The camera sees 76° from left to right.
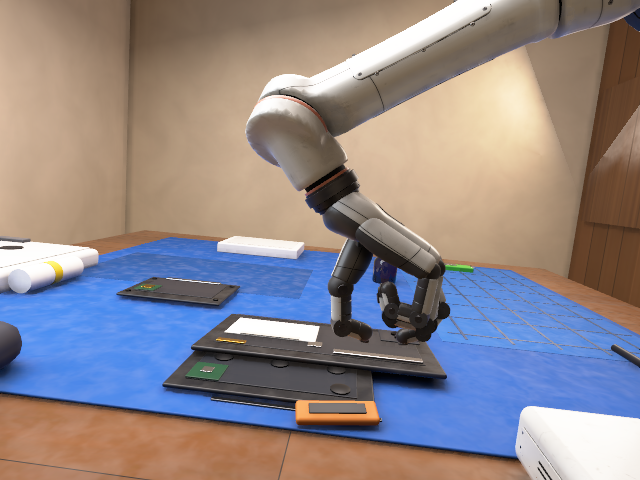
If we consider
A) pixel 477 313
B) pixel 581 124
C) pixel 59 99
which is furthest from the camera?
pixel 581 124

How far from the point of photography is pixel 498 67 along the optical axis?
2.62m

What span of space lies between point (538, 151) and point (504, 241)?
62.1 cm

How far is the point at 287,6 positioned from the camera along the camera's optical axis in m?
2.68

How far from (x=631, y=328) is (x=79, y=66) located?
2.88 meters

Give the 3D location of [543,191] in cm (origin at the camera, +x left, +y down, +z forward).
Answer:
(-147.2, -32.0, 269.2)

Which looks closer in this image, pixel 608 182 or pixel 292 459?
pixel 292 459

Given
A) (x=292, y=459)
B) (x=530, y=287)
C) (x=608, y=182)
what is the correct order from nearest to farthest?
1. (x=292, y=459)
2. (x=530, y=287)
3. (x=608, y=182)

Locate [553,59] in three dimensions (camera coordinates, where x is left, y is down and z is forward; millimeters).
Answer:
(-1480, -1144, 2590)

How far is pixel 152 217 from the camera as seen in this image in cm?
292.6

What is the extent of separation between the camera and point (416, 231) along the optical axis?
2789mm

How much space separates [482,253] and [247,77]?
1.99m

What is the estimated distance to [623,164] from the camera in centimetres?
224.1

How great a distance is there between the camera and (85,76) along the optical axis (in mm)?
2379

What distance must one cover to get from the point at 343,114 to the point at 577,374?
2.762ft

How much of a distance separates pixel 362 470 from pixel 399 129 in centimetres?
245.5

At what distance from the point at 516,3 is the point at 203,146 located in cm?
268.4

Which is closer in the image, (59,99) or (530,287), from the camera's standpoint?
(530,287)

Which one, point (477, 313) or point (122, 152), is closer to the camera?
point (477, 313)

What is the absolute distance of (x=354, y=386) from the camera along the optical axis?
0.73 meters

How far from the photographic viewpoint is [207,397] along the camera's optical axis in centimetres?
67.7

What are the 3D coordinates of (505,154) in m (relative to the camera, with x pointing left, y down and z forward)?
(-1.218, -0.561, 2.683)

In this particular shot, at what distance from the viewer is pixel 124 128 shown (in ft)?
9.27
